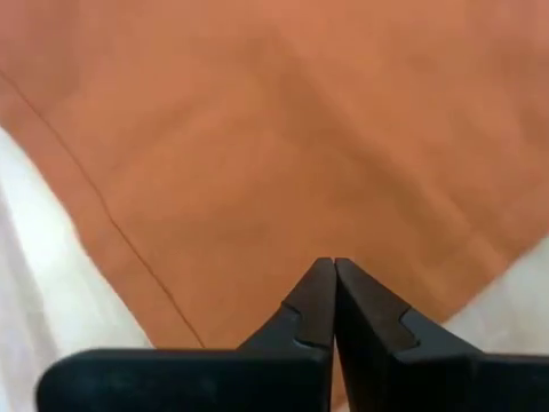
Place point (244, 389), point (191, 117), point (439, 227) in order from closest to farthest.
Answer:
point (244, 389), point (439, 227), point (191, 117)

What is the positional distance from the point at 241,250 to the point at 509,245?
8.7 cm

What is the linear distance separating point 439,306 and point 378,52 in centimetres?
9.1

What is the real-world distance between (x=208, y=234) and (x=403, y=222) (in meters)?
0.067

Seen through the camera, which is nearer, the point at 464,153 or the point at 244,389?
the point at 244,389

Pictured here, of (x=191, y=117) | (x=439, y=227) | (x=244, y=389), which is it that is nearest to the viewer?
(x=244, y=389)

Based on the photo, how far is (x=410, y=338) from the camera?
6.1 centimetres

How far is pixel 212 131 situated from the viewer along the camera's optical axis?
5.61 inches

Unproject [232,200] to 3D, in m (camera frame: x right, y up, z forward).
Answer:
(-0.015, 0.002, 0.135)

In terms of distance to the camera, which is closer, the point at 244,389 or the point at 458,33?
the point at 244,389

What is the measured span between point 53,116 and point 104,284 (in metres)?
0.075

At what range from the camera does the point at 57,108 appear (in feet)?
0.530

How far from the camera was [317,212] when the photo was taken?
0.127 m

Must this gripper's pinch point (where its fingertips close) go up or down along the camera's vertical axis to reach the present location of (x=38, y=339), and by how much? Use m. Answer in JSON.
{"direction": "down", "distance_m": 0.030}

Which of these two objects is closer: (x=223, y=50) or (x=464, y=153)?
(x=464, y=153)

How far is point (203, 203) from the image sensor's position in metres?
0.137

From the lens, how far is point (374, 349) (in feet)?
0.219

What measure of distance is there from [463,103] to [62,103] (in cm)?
15.8

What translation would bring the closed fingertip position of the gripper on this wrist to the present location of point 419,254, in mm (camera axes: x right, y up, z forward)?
(28, 3, 8)

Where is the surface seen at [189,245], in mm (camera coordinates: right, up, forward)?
(-30, -14, 136)

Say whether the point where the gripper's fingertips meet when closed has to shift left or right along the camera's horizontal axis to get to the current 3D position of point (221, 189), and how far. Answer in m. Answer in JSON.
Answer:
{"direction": "left", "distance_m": 0.038}

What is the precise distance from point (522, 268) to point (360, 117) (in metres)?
0.071

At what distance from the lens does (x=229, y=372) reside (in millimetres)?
36

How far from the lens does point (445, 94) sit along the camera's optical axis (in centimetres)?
12.4

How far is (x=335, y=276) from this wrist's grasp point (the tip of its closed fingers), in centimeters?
1.8

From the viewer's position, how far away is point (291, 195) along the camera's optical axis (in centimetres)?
13.0

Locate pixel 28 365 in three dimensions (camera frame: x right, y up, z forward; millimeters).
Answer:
(-90, -58, 142)
